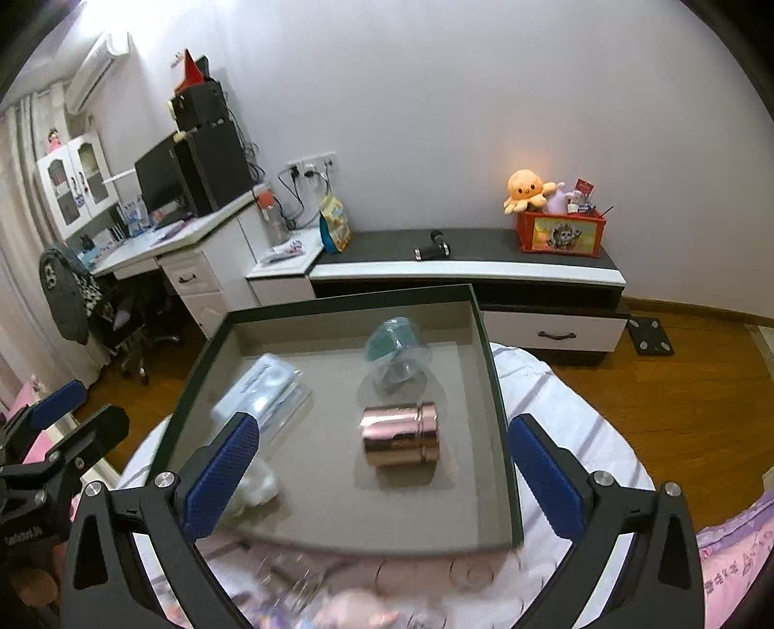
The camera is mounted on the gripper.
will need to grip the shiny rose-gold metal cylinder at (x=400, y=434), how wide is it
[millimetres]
About 51 millimetres across.

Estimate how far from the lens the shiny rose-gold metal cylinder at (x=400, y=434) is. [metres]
Roughly 0.189 metres.

